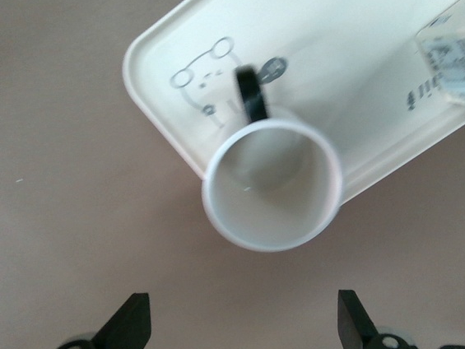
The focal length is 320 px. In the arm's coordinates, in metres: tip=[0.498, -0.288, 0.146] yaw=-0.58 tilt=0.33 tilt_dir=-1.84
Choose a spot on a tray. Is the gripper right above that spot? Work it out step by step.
Tray: at (330, 44)
Going straight down, the gripper lands at: (238, 183)
Error right in the picture ≈ 0.083 m
Error up in the picture ≈ 0.119 m
Picture right, in the arm's axes = (cos(yaw), sin(yaw)) = (cos(-0.58), sin(-0.58)) = (0.836, -0.548)
Picture up, in the arm's axes = (-sin(yaw), cos(yaw)) = (0.548, 0.836)
Move = error right × picture right + error up × picture up = 0.083 × (0.836, -0.548) + 0.119 × (0.548, 0.836) = (0.135, 0.054) m
Goal = tip + move = (0.498, -0.288) + (0.135, 0.054) = (0.633, -0.234) m
Distance to move = √(0.135² + 0.054²) = 0.145 m
Lined up (within 0.02 m)? 0.145 ≥ 0.02, so no
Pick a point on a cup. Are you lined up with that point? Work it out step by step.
Cup: at (272, 191)
Going straight down, the gripper lands at: (238, 183)
Error right in the picture ≈ 0.032 m
Error up in the picture ≈ -0.010 m
Picture right, in the arm's axes = (cos(yaw), sin(yaw)) = (cos(-0.58), sin(-0.58)) = (0.836, -0.548)
Picture up, in the arm's axes = (-sin(yaw), cos(yaw)) = (0.548, 0.836)
Move = error right × picture right + error up × picture up = 0.032 × (0.836, -0.548) + (-0.010) × (0.548, 0.836) = (0.021, -0.026) m
Goal = tip + move = (0.498, -0.288) + (0.021, -0.026) = (0.519, -0.314) m
Distance to move = √(0.021² + (-0.026)²) = 0.033 m
Lined up (within 0.02 m)? 0.033 ≥ 0.02, so no
